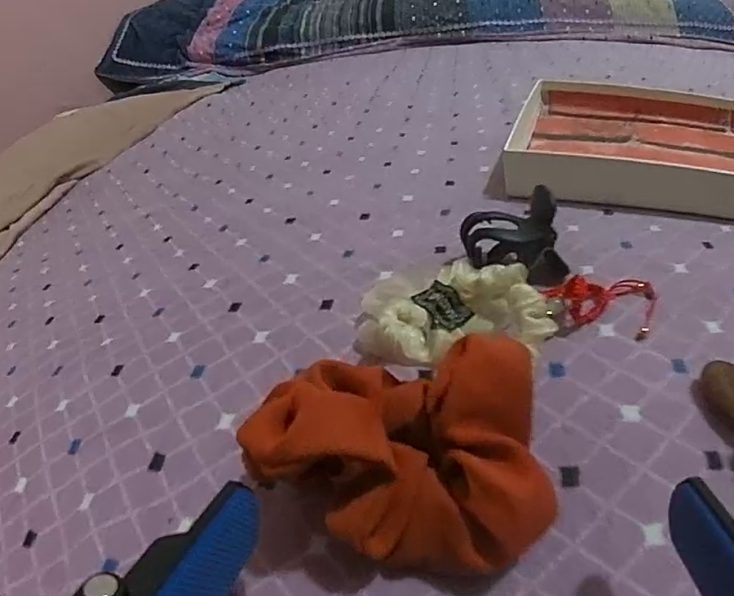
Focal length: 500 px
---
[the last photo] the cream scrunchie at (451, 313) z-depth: 21.1 cm
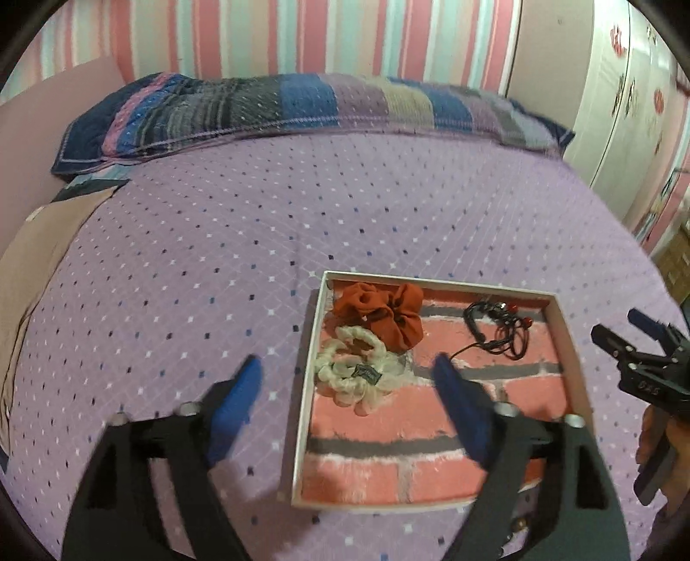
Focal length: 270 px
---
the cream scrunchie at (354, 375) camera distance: 23.2 cm
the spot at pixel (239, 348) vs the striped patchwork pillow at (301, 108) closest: The spot at pixel (239, 348)
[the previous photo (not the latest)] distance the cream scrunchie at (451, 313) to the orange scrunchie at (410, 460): 9.6 cm
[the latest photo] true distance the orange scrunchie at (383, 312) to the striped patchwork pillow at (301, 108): 70.4 cm
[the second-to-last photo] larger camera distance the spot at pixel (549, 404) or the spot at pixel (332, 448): The spot at pixel (549, 404)
